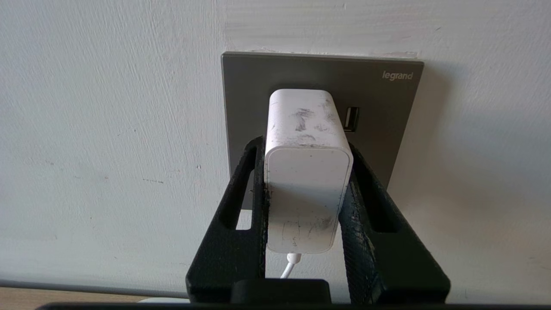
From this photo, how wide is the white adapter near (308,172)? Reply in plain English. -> Roughly 2.9 cm.
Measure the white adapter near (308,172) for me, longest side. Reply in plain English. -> I'd guess 7.1 cm.
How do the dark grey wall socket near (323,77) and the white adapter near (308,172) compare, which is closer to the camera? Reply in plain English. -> Should be the white adapter.
